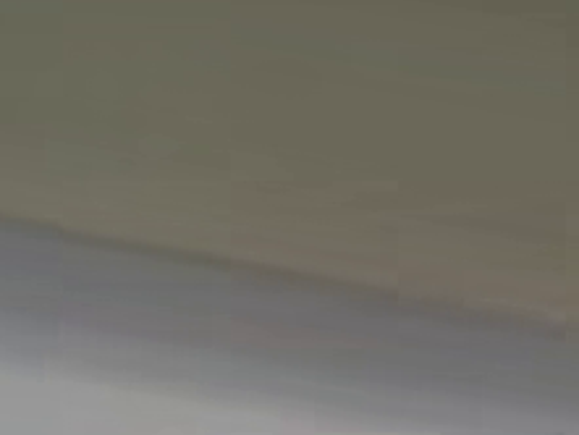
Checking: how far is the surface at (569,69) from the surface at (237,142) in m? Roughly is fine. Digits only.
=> 0.11
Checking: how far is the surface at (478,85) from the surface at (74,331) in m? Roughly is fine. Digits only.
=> 0.15
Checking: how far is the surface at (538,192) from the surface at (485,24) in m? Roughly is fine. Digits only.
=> 0.06
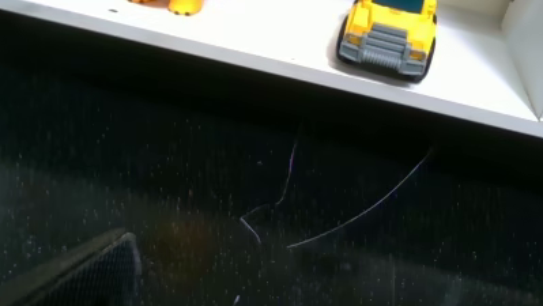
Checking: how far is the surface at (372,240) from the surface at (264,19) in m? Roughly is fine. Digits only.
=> 0.19
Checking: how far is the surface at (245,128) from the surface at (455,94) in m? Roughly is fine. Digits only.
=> 0.18
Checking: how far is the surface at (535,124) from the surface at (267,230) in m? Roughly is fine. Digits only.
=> 0.19
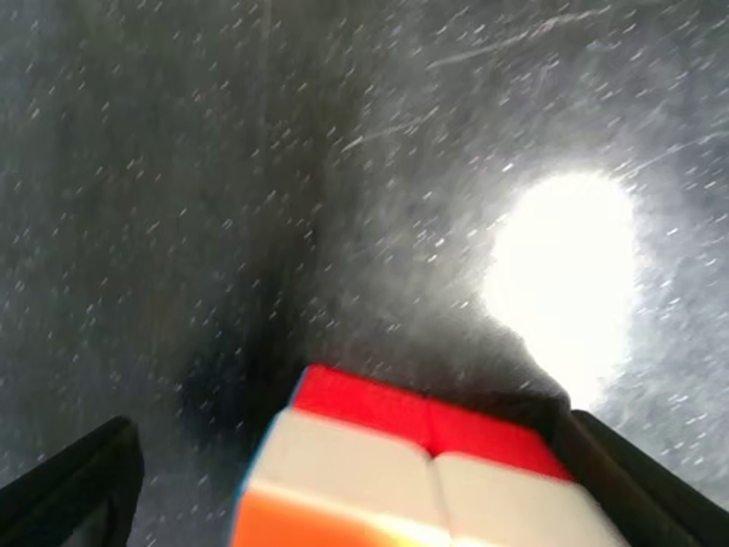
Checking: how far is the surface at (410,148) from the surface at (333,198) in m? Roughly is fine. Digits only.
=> 0.02
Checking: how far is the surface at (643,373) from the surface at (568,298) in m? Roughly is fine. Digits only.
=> 0.02
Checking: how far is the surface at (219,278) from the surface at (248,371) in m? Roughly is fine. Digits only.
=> 0.02
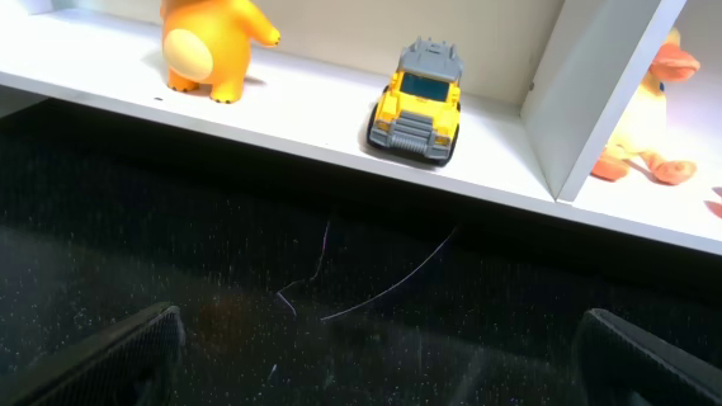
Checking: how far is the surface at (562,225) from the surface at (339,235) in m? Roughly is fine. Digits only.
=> 0.25
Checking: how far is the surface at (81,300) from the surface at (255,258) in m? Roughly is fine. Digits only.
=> 0.12
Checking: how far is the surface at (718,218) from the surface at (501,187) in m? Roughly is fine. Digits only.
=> 0.17
